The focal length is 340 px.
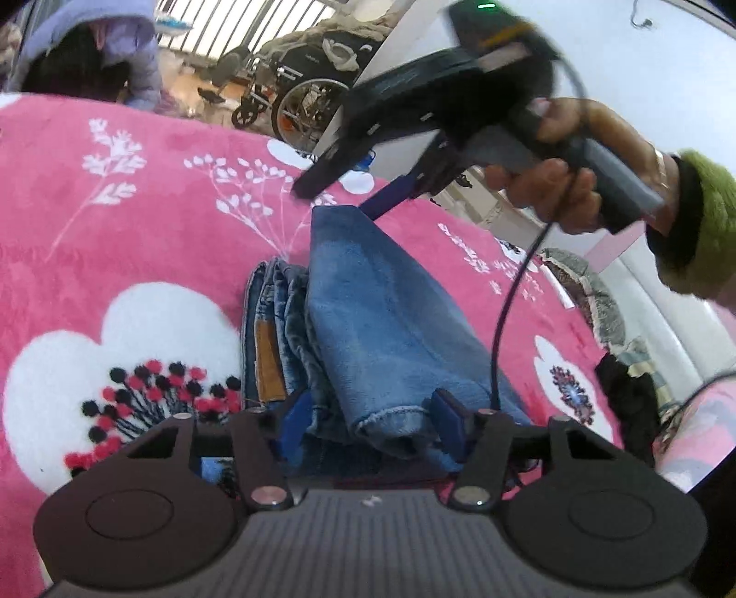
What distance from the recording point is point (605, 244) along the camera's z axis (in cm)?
109.9

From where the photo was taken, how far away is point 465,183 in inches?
53.66

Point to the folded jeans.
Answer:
(368, 322)

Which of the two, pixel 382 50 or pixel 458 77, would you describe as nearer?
pixel 458 77

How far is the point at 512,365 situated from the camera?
0.44m

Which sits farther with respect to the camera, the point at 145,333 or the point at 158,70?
the point at 158,70

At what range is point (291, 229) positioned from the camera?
0.34 metres

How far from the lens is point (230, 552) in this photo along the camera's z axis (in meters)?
0.04

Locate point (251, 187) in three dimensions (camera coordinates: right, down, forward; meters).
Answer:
(-0.133, -0.143, 0.350)

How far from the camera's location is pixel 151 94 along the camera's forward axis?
0.74 m

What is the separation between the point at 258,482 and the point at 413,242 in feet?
1.54

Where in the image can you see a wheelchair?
(294, 93)

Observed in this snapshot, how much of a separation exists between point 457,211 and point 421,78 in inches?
51.56

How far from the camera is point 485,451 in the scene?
0.08m

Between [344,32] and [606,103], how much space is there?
133.3 centimetres

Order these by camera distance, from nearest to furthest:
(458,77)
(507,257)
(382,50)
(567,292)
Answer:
(458,77) < (507,257) < (567,292) < (382,50)

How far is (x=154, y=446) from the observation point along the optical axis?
7.4 cm

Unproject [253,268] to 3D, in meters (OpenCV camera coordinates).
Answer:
(-0.099, -0.040, 0.280)

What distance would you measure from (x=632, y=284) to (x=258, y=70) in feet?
6.63

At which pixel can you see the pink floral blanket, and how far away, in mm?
(137,229), 229 mm
